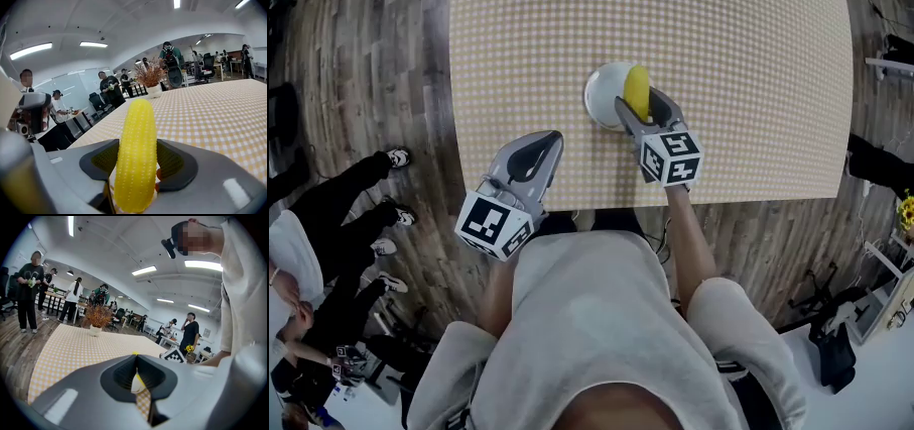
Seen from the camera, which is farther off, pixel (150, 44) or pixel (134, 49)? pixel (134, 49)
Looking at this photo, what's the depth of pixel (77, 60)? 2.34 m
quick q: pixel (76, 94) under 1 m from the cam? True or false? false
